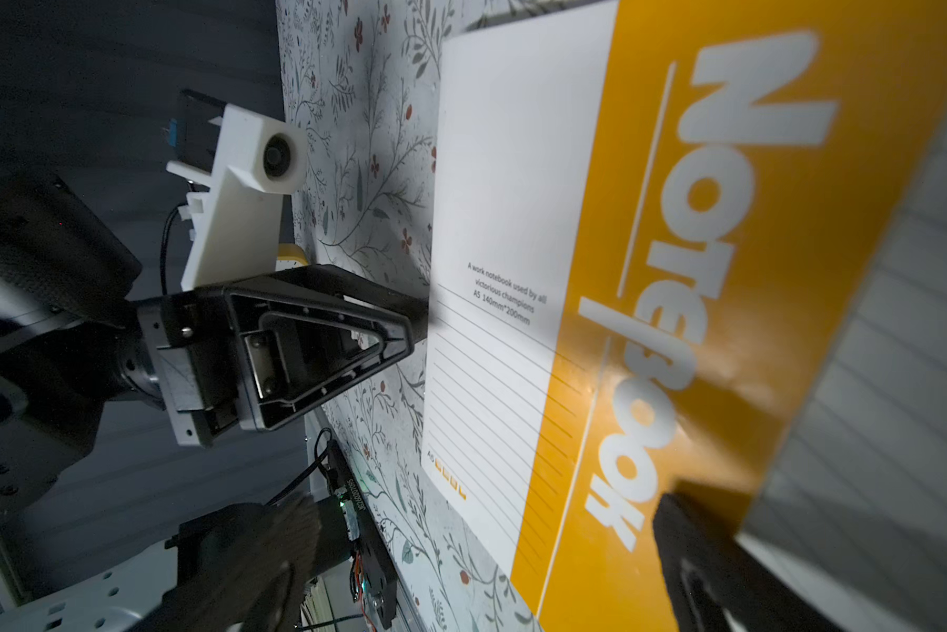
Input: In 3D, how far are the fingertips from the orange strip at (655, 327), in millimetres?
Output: 64 mm
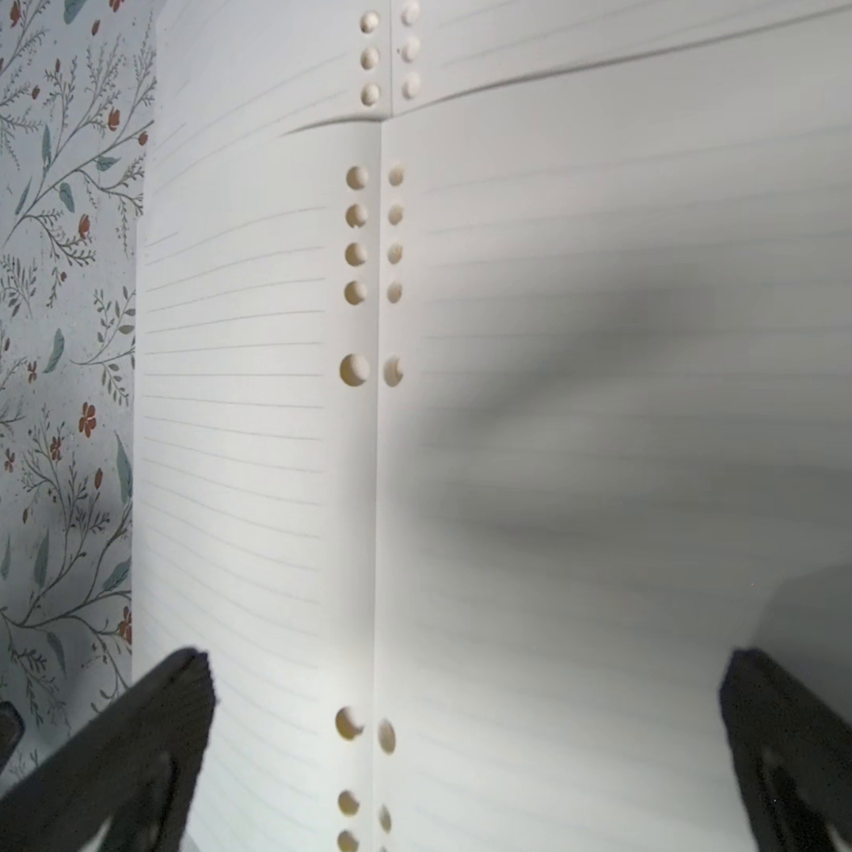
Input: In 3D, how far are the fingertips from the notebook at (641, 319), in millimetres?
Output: 74 mm
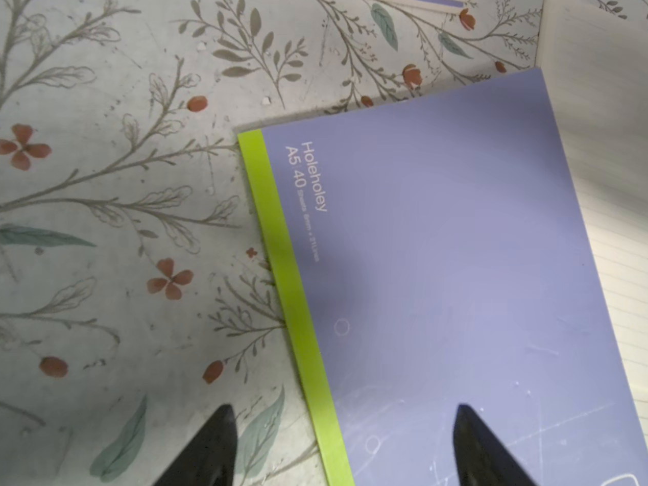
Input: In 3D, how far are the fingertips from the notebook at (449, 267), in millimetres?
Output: 92 mm
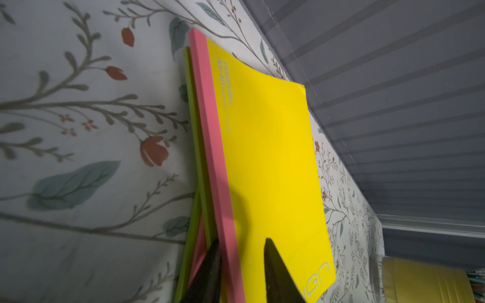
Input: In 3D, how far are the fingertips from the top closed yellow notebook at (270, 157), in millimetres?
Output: 68 mm
